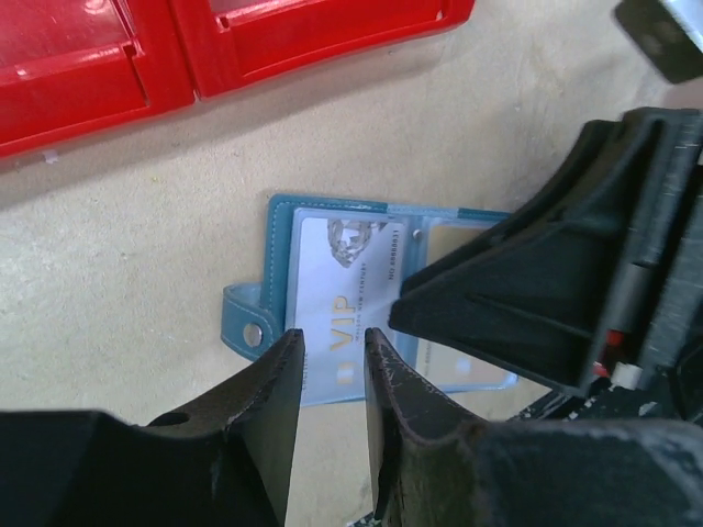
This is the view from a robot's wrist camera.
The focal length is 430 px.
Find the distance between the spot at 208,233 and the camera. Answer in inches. Roughly 7.3 in from the viewpoint.
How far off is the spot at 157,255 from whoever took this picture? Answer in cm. Maybe 18.0 cm.
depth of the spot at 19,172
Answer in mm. 158 mm.
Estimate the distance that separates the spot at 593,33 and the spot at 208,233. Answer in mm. Estimated: 244 mm.
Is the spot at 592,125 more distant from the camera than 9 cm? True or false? true
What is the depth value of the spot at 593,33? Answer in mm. 246 mm, roughly.
